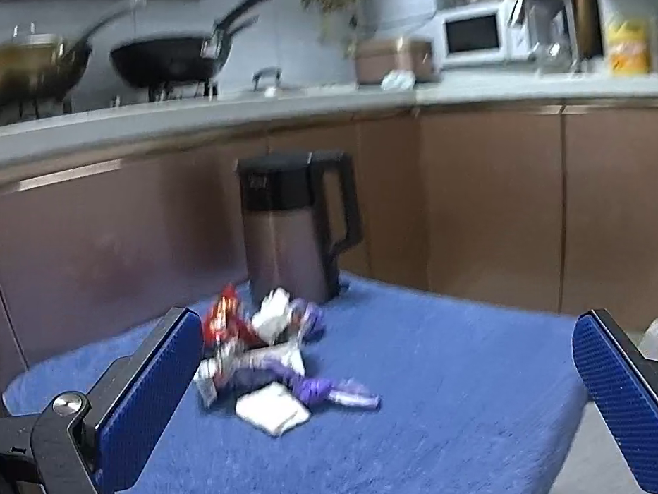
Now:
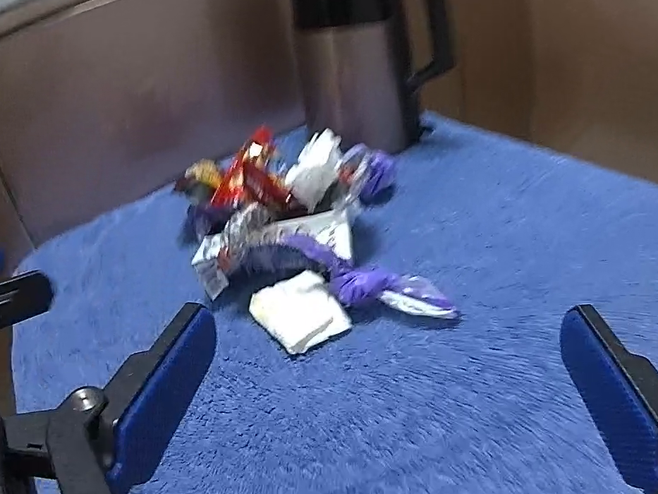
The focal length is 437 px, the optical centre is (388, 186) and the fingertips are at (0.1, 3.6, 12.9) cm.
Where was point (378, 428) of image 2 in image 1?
[339, 467]
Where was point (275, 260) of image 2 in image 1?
[251, 378]
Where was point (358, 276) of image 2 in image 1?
[312, 382]
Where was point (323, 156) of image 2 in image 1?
[280, 306]
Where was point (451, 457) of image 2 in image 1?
[390, 476]
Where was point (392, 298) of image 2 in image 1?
[336, 395]
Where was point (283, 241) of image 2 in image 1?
[255, 365]
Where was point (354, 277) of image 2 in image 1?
[309, 383]
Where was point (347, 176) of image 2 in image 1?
[297, 320]
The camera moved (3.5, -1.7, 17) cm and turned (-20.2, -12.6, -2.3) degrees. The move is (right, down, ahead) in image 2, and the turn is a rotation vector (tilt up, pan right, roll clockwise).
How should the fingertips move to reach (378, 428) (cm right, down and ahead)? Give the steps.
In image 1: (339, 467)
Lens distortion: too large to triangulate
Estimated depth ≈ 21.8 cm
Right of the camera ≈ -0.6 cm
Down from the camera ≈ 13.5 cm
From the fingertips = (right, down, depth) − fingertips = (-0.6, 13.5, 21.8) − (0.1, 3.6, 12.9) = (-0.7, 9.9, 8.9) cm
Would the fingertips close on that exact spot? no
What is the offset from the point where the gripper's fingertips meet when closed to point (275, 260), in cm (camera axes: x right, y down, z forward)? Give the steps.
In image 1: (251, 378)
Lens distortion: too large to triangulate
Estimated depth ≈ 32.4 cm
Right of the camera ≈ -8.7 cm
Down from the camera ≈ 5.7 cm
From the fingertips = (right, down, depth) − fingertips = (-8.7, 5.7, 32.4) − (0.1, 3.6, 12.9) = (-8.8, 2.1, 19.5) cm
Would the fingertips close on that exact spot? no
